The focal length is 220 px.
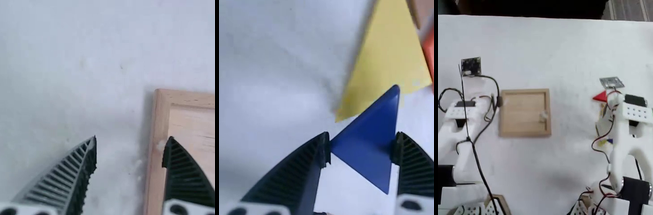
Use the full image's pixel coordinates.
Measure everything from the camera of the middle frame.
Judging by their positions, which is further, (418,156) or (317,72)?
(317,72)

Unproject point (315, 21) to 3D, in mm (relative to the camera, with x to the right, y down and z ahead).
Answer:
(-7, -52, 135)

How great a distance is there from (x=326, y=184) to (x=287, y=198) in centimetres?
11.9

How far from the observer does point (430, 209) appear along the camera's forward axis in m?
0.07

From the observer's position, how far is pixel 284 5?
5.20 inches

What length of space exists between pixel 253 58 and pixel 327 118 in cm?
6.7

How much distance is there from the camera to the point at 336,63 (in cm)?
14.7

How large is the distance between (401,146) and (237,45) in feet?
0.40

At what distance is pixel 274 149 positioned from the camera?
0.19 meters

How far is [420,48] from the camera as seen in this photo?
0.13 meters

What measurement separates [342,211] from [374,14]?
0.18 m

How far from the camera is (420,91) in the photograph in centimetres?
14.9

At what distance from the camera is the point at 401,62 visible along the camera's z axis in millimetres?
132

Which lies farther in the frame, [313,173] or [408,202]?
[313,173]

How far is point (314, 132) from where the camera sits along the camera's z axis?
0.18 meters

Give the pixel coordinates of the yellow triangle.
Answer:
[388, 56]

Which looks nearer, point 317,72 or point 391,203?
point 317,72

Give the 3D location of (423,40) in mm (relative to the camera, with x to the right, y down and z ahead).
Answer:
(56, -39, 125)
